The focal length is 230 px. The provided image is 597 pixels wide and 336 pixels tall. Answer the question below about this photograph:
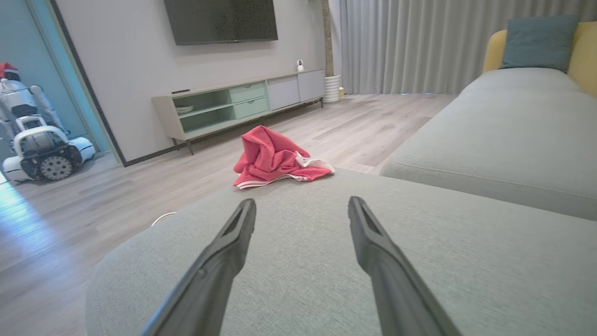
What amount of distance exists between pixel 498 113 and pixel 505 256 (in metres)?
0.714

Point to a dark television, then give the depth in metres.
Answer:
(222,20), 2.179 metres

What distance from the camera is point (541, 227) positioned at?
26.6cm

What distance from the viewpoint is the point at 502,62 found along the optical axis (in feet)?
6.272

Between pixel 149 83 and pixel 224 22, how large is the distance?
939 mm

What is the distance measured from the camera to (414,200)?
13.84 inches

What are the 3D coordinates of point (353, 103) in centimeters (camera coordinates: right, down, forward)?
(75.4, -113.6, 314.2)

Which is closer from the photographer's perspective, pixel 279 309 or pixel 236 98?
pixel 279 309

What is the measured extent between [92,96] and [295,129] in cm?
165.9

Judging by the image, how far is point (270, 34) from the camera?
8.525 ft

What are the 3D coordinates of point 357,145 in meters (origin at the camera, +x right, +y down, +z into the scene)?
(0.434, -0.305, 1.696)

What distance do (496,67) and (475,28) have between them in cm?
107.9

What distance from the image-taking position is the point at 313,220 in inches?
13.30

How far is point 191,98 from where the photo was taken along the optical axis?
2094mm

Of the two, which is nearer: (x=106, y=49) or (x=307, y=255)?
(x=307, y=255)

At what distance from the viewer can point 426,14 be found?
2.849 meters

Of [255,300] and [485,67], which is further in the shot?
[485,67]

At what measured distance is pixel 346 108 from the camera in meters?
2.961
